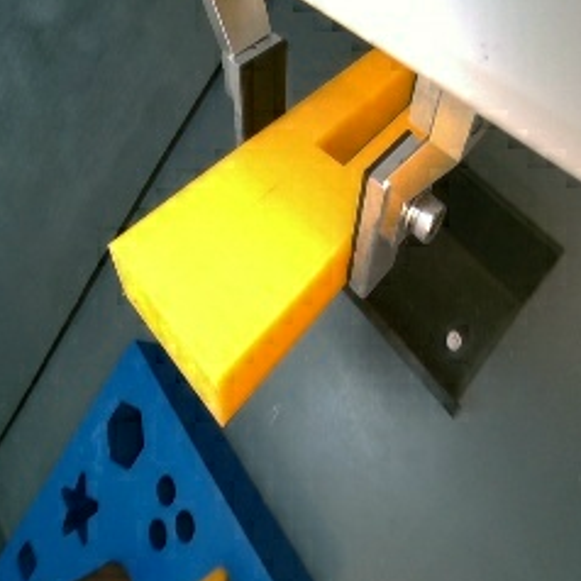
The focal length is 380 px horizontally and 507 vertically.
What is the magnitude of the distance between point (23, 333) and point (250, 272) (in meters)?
0.410

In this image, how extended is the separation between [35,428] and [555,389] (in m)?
0.510

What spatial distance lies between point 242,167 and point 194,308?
2.03 inches

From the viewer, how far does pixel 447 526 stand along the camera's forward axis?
277mm

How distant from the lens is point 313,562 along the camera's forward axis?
30.6 cm

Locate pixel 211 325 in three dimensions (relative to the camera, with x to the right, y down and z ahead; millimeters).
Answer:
(-23, 8, 112)

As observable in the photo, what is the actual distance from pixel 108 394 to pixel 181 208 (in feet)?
0.838

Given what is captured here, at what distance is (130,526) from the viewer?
31.3cm

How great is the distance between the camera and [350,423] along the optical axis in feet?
1.018

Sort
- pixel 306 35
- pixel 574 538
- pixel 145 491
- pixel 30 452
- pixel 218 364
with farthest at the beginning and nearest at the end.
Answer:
1. pixel 30 452
2. pixel 306 35
3. pixel 145 491
4. pixel 574 538
5. pixel 218 364

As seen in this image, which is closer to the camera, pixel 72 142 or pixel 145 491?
pixel 145 491

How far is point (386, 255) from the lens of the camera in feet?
0.441

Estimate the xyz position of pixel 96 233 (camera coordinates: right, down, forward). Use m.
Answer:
(-0.210, -0.047, 0.408)

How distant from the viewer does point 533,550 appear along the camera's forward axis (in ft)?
0.845

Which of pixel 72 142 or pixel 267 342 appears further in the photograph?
pixel 72 142

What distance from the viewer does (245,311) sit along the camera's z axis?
0.381 ft

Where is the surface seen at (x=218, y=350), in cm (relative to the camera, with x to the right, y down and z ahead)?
(-2.0, 1.3, 10.8)

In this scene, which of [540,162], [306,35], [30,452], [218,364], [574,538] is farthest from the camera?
[30,452]

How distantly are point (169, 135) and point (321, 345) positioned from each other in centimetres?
23.2

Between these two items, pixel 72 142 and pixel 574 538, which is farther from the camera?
pixel 72 142

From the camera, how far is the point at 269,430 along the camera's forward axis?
333 mm

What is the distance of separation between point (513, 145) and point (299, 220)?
0.789 ft

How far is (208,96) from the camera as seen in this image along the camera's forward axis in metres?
0.403
